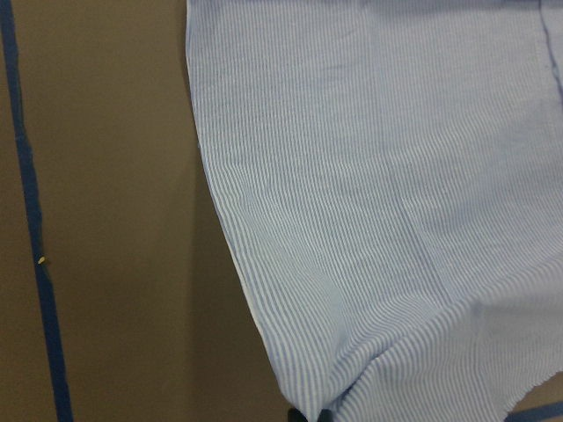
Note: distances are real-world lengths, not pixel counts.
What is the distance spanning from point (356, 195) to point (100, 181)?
0.560 feet

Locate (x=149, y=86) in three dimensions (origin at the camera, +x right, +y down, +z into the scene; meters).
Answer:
(-0.089, -0.085, 0.275)

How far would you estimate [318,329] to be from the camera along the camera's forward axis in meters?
0.194

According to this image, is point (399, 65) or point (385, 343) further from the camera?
point (399, 65)

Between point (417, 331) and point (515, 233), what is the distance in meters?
0.112

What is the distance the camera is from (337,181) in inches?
10.95

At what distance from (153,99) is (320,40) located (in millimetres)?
122

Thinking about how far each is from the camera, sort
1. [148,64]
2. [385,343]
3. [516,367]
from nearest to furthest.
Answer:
[385,343]
[516,367]
[148,64]

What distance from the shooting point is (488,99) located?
0.948 ft

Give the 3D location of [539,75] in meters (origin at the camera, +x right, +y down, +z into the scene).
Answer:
(0.184, -0.099, 0.290)

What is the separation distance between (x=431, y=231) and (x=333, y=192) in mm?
71

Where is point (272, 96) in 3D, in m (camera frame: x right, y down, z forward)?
(-0.007, -0.081, 0.281)

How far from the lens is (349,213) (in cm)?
27.7

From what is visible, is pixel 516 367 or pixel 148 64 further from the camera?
pixel 148 64

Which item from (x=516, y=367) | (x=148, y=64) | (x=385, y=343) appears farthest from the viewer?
(x=148, y=64)

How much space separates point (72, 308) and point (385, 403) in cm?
19.9

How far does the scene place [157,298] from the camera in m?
0.267

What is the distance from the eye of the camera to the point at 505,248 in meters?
0.278

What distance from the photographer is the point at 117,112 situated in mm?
273

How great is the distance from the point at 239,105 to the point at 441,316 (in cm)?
18.7

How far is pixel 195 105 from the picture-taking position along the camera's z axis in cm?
27.9

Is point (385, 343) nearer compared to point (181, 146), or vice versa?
point (385, 343)

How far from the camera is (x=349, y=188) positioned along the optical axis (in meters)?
0.278
